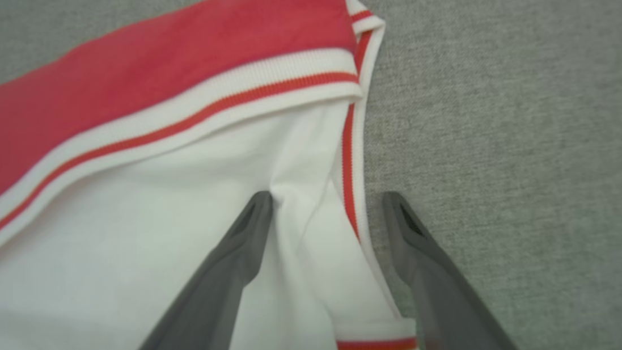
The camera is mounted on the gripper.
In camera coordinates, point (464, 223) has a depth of 9 centimeters.
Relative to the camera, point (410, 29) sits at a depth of 10 centimeters.
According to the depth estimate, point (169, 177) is 11 centimeters from the camera.
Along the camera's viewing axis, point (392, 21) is 10 centimeters out.
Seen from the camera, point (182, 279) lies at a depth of 10 centimeters.
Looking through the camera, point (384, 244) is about 10 centimeters away.
